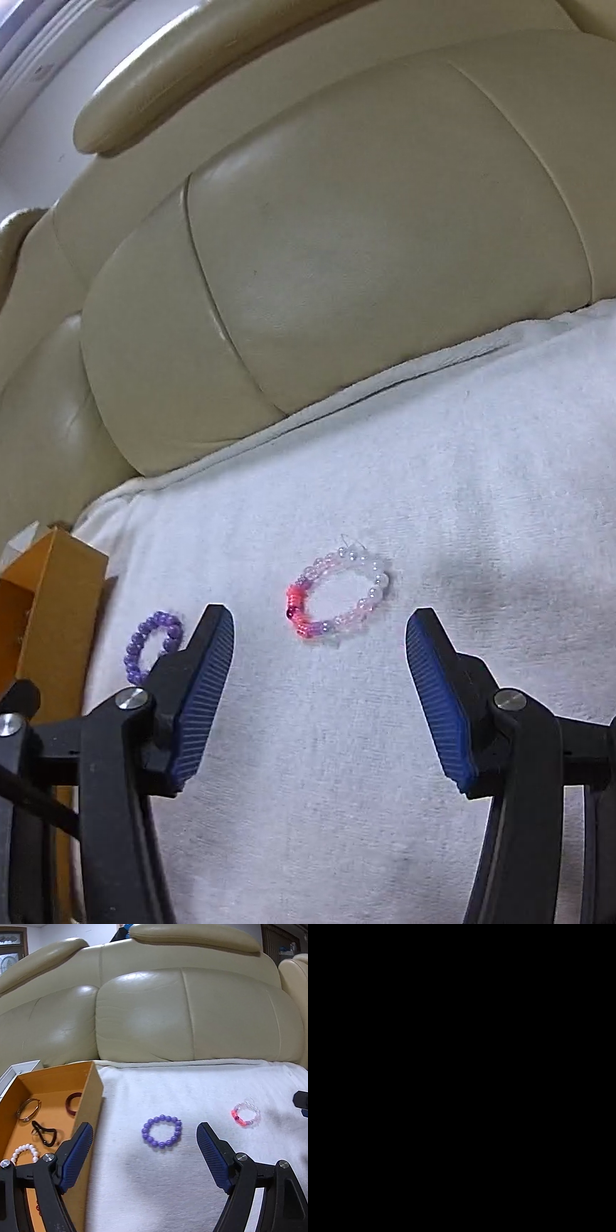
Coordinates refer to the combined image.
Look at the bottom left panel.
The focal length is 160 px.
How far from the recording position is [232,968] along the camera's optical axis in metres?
0.42

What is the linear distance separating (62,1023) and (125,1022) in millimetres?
192

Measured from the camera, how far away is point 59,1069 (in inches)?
10.34

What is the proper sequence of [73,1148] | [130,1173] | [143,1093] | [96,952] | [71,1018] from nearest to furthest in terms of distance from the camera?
[73,1148] < [130,1173] < [143,1093] < [71,1018] < [96,952]

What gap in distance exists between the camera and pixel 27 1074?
0.26m

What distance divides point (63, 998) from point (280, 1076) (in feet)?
2.17

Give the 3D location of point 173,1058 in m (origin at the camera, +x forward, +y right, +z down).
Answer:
(0.373, 0.045, -0.044)

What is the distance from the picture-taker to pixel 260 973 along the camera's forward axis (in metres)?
0.43

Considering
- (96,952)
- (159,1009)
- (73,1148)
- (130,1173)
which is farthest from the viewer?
(96,952)

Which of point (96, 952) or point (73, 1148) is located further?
point (96, 952)

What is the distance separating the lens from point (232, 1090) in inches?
11.22

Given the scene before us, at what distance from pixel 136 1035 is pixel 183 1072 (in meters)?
0.14

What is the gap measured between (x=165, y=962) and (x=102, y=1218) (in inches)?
24.33

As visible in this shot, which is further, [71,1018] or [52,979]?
[52,979]

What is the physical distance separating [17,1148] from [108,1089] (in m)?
0.21

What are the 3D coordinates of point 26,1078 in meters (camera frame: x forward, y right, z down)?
(0.267, -0.269, -0.001)

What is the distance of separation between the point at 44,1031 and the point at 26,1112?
254 millimetres

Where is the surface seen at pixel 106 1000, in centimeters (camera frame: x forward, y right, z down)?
(39.8, -12.7, -21.5)

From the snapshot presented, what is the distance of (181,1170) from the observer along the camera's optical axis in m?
0.17

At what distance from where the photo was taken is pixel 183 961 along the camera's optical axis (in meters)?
0.42

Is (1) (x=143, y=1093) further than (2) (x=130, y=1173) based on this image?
Yes

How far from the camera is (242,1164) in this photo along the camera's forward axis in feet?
0.21

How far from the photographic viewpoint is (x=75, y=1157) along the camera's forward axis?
0.244 ft
